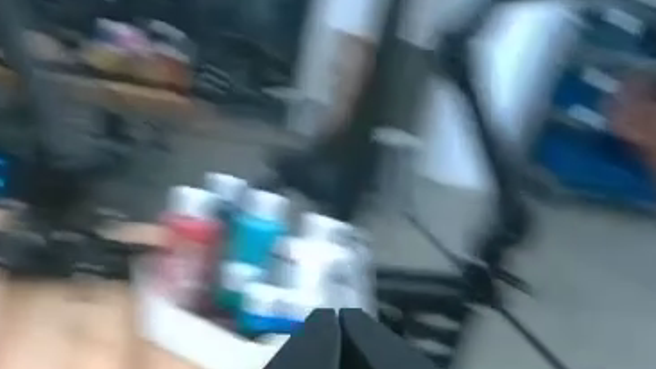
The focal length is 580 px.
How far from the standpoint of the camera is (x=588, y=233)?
4.635 meters

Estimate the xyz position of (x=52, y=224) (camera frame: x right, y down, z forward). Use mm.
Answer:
(-328, 48, 669)

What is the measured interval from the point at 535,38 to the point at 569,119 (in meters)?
0.894

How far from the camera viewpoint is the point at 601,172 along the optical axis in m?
5.083

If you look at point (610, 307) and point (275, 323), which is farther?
point (610, 307)

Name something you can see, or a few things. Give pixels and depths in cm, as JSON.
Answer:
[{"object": "bottles", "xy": [248, 248], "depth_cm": 57.8}]

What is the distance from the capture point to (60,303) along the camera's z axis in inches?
24.46

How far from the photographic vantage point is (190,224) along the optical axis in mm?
551

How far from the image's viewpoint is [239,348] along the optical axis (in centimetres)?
52.9

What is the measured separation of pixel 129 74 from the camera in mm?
1962

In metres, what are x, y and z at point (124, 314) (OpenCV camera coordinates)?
(-0.229, 0.146, 0.631)

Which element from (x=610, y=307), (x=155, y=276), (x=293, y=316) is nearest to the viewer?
(x=293, y=316)

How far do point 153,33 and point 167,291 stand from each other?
169.2 centimetres

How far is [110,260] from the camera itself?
0.695m

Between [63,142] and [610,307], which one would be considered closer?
[63,142]

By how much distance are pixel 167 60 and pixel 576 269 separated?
9.611 ft

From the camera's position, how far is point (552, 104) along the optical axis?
480.1cm

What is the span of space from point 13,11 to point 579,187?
16.721 feet
